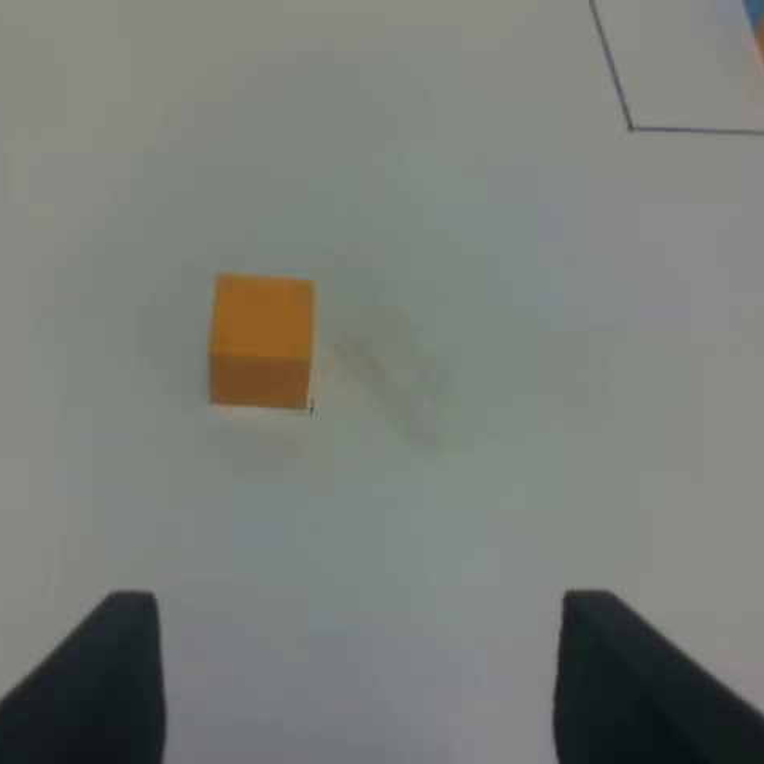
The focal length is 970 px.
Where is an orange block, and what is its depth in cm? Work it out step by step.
Location: (261, 333)
Endpoints: (258, 404), (265, 277)
Size in the image = √((265 − 258)² + (404 − 277)²) = 127 px
True size ≈ 5.3 cm
Depth = focal length × true size / size in the image = 970 × 5.3 / 127 = 40.5 cm
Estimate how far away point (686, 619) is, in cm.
37.4
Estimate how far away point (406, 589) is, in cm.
37.4
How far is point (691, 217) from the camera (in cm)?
48.7
